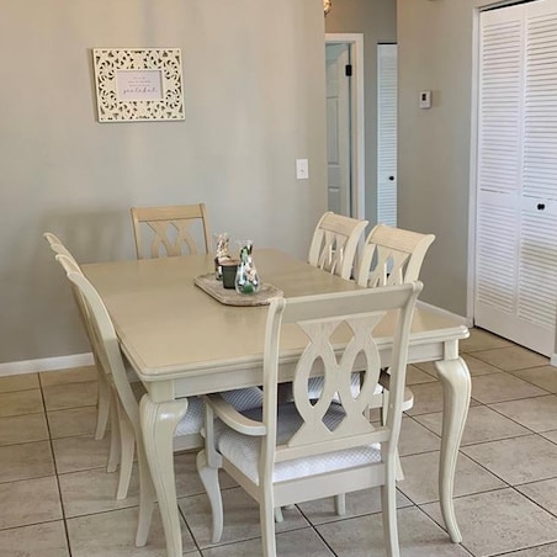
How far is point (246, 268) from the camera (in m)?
2.787
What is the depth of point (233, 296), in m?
2.785
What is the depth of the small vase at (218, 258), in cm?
309.2
